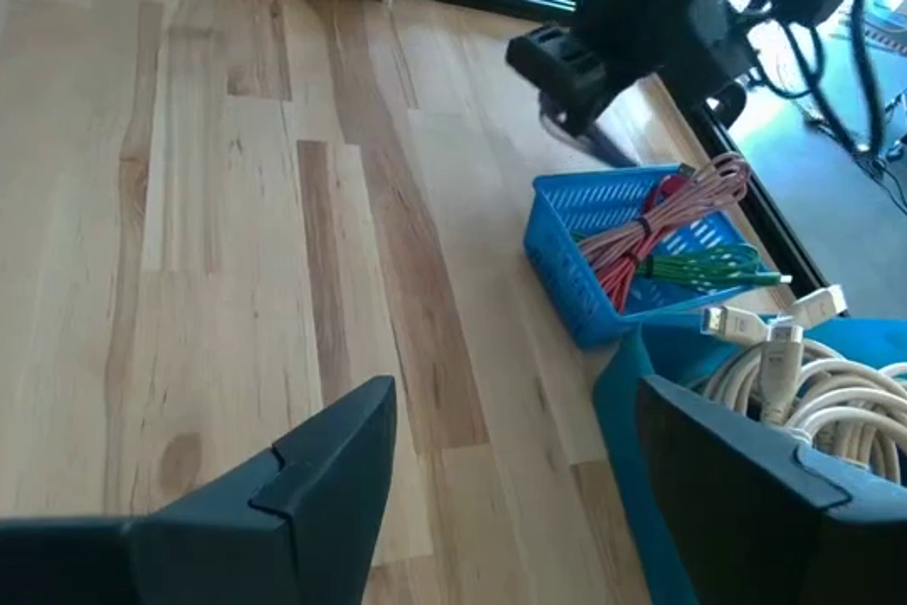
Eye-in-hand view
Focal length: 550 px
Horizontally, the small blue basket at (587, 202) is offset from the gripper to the right.
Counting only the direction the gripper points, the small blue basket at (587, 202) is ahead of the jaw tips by 11 inches.
